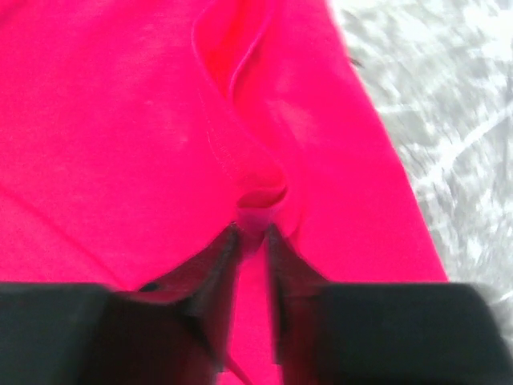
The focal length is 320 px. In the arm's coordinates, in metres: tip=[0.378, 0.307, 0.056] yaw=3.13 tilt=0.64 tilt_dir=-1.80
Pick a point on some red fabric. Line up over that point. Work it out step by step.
Red fabric: at (161, 120)
Going straight down, the gripper lands at: (245, 210)
Gap right in the image: about -0.042 m
Gap up in the image: about 0.050 m
Image right, in the arm's axes = (cos(yaw), sin(yaw)) = (cos(3.13), sin(3.13)) = (-1.000, 0.012)
Image up, in the arm's axes = (-sin(yaw), cos(yaw)) = (-0.012, -1.000)
Move = gap right * image right + gap up * image up = -0.042 * (-1.000, 0.012) + 0.050 * (-0.012, -1.000) = (0.041, -0.051) m
Goal = tip + move = (0.378, 0.307) + (0.041, -0.051) = (0.419, 0.256) m
Distance to move = sqrt(0.041^2 + (-0.051)^2) = 0.065 m
Lined up to begin with (within 0.02 m)? 0.065 >= 0.02, so no
